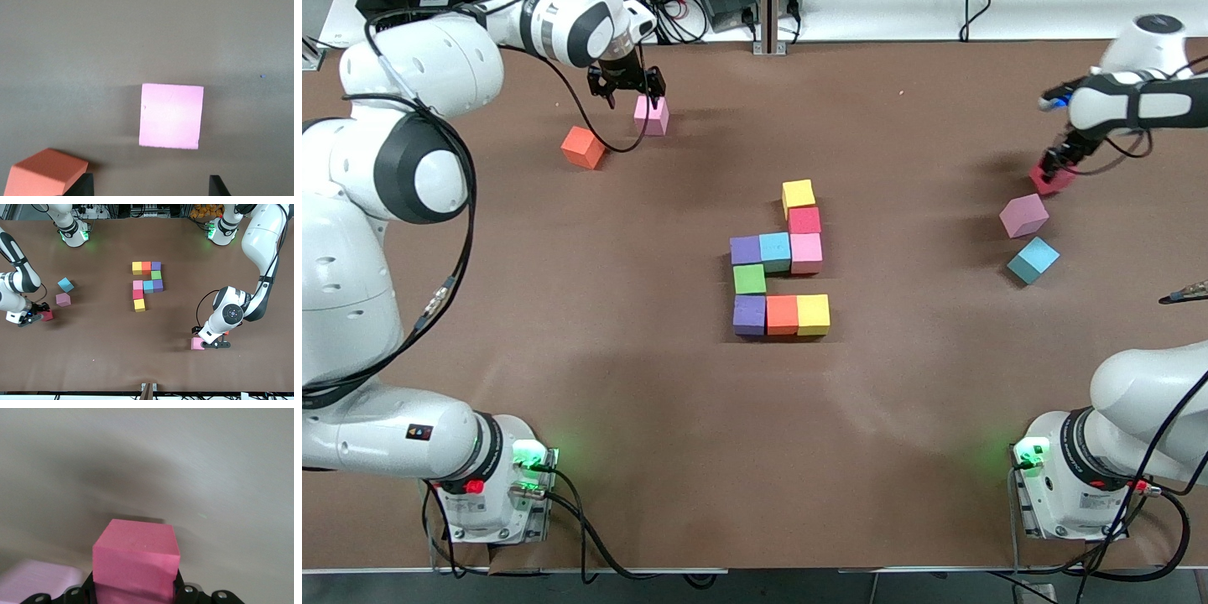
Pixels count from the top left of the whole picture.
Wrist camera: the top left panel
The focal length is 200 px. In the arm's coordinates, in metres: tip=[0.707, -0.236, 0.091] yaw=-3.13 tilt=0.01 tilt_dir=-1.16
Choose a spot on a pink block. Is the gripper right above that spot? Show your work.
Pink block: pixel (171, 116)
Where the gripper would land: (156, 152)
Gap right in the image ~ 0.019 m
Gap up in the image ~ 0.054 m
Image right, in the arm's axes = (cos(yaw), sin(yaw)) = (cos(-3.13), sin(-3.13)) = (-1.000, -0.012)
Image up, in the arm's axes = (-sin(yaw), cos(yaw)) = (0.012, -1.000)
Move = gap right * image right + gap up * image up = 0.019 * (-1.000, -0.012) + 0.054 * (0.012, -1.000) = (-0.018, -0.054) m
Target = tip + move = (0.707, -0.236) + (-0.018, -0.054) = (0.689, -0.290) m
Length of the move = sqrt((-0.018)**2 + (-0.054)**2) = 0.057 m
Lined up (within 0.02 m)? 0.057 >= 0.02, so no
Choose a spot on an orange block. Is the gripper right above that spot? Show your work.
Orange block: pixel (45, 180)
Where the gripper would land: (156, 152)
Gap right in the image ~ -0.114 m
Gap up in the image ~ -0.012 m
Image right, in the arm's axes = (cos(yaw), sin(yaw)) = (cos(-3.13), sin(-3.13)) = (-1.000, -0.012)
Image up, in the arm's axes = (-sin(yaw), cos(yaw)) = (0.012, -1.000)
Move = gap right * image right + gap up * image up = -0.114 * (-1.000, -0.012) + (-0.012) * (0.012, -1.000) = (0.114, 0.013) m
Target = tip + move = (0.707, -0.236) + (0.114, 0.013) = (0.821, -0.223) m
Length of the move = sqrt(0.114**2 + 0.013**2) = 0.115 m
Lined up (within 0.02 m)? 0.115 >= 0.02, so no
